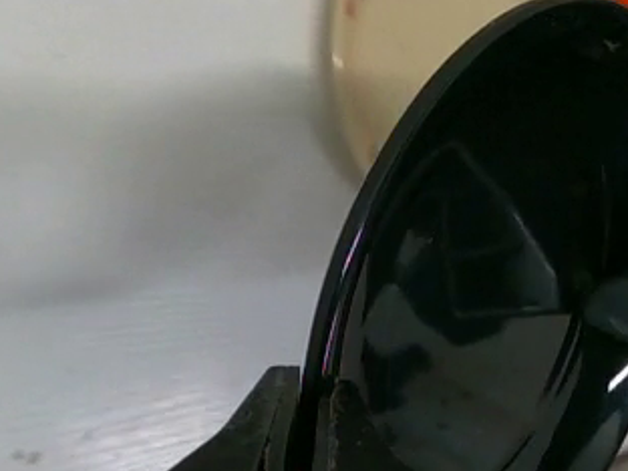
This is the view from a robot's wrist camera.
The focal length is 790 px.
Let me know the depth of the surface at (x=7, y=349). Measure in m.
0.253 m.
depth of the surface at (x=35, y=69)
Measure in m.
0.251 m.
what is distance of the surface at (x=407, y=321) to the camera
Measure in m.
0.172 m.
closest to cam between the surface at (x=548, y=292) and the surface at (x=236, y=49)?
The surface at (x=548, y=292).
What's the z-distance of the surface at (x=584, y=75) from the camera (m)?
0.183 m.
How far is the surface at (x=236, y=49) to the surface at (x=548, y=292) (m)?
0.150 m.
